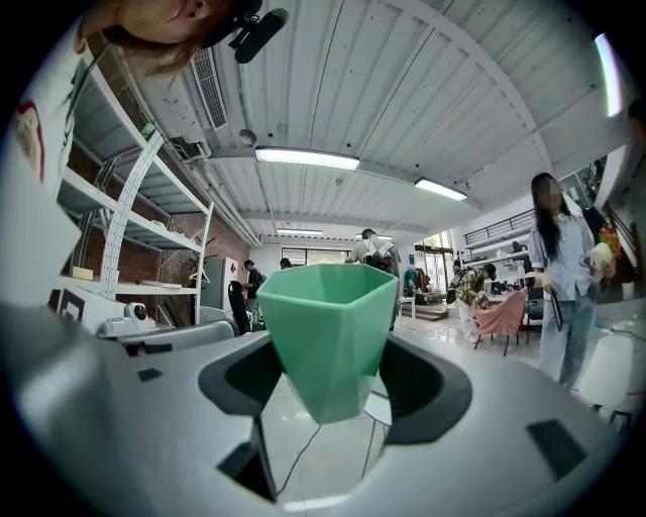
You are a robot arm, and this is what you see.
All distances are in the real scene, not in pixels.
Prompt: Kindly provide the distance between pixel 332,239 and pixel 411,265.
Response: 3.45 metres

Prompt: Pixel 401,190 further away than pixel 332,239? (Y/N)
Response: N

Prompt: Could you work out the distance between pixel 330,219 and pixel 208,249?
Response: 2.91 metres

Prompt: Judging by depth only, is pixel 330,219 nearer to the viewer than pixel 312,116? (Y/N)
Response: N

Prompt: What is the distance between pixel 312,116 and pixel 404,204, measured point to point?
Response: 2.76 metres

